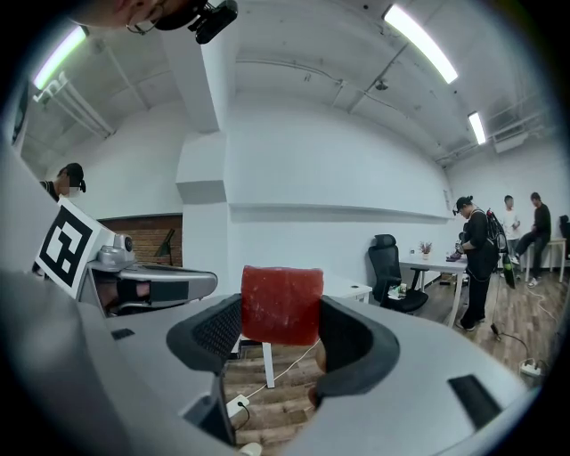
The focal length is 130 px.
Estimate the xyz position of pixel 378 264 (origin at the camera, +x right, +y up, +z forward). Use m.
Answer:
(1.123, -0.428, 1.373)

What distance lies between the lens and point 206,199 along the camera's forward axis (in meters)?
1.02

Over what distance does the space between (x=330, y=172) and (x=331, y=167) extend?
0.202 feet

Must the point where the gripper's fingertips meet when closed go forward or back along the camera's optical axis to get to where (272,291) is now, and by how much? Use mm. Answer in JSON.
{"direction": "back", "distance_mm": 21}

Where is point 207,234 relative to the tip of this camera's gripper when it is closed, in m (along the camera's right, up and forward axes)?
(-0.612, 0.005, 0.905)

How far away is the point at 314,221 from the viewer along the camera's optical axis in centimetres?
140.6

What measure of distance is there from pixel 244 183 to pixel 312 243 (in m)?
0.88

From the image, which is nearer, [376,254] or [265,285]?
[265,285]

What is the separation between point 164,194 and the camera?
1.01 m

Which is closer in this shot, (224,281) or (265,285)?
(265,285)

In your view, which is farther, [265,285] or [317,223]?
[317,223]

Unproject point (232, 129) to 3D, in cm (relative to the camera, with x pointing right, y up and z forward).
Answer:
(-53.8, 104.6, 118.0)

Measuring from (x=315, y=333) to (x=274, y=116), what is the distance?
1848mm

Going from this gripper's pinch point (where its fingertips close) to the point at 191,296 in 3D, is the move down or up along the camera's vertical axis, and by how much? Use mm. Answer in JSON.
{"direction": "down", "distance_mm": 23}

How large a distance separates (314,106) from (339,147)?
73.6 centimetres

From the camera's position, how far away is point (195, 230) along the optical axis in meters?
0.99

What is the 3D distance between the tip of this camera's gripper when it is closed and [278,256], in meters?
1.21

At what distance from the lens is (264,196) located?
3.825ft

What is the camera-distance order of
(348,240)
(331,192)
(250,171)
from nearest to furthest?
(250,171) < (331,192) < (348,240)

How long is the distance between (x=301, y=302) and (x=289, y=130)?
5.502ft

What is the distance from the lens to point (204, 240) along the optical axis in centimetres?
100.2

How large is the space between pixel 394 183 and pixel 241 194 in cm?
202.5

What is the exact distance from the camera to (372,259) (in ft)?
4.58

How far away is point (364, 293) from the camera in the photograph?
0.82 meters

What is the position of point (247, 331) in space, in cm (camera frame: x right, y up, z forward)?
(-2.8, -7.9, 8.6)

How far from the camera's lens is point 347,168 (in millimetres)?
1399

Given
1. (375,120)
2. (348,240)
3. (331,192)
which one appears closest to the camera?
(331,192)
